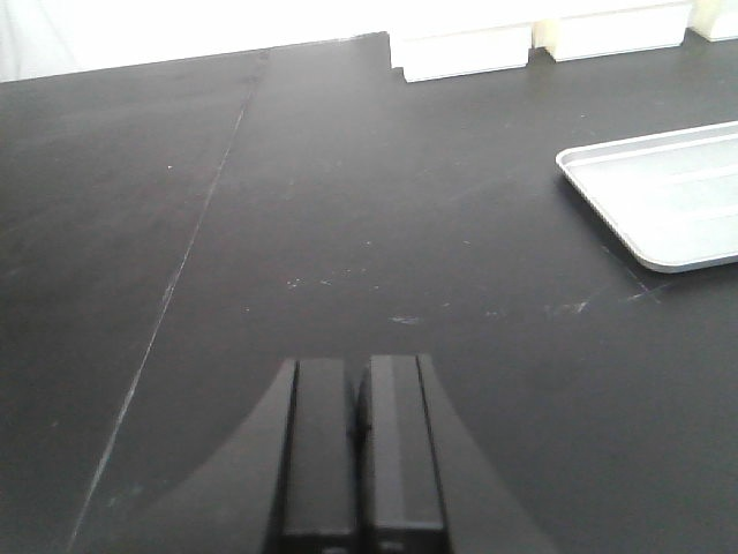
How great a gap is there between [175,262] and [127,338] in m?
0.073

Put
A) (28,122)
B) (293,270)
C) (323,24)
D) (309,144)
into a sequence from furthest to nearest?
(323,24) → (28,122) → (309,144) → (293,270)

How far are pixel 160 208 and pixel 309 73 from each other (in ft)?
0.997

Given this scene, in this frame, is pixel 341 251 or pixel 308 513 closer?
pixel 308 513

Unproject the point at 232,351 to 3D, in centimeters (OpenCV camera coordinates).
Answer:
(-6.9, 5.4, 31.4)

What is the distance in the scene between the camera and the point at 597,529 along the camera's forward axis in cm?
21.4

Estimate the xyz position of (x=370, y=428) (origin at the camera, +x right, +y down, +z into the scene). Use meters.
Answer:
(0.002, 0.028, 0.091)

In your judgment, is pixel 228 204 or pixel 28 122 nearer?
pixel 228 204

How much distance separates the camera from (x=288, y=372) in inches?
4.23

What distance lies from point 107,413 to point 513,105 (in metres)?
0.420

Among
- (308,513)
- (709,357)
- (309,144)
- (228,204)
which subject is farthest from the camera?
(309,144)

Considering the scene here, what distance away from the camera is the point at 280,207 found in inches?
17.10

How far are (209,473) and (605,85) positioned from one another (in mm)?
552

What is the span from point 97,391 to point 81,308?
81 mm

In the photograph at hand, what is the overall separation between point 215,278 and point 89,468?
0.138m

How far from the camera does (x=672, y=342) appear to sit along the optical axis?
0.914ft

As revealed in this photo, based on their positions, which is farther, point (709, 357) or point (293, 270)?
point (293, 270)

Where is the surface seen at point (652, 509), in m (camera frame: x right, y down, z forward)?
(0.111, 0.097, 0.217)

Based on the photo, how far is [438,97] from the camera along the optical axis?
56.7 cm

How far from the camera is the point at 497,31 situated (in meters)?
0.571

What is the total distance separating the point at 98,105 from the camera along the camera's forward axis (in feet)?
2.248

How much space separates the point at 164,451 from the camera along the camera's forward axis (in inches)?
10.51

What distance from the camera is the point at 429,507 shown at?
0.074 meters
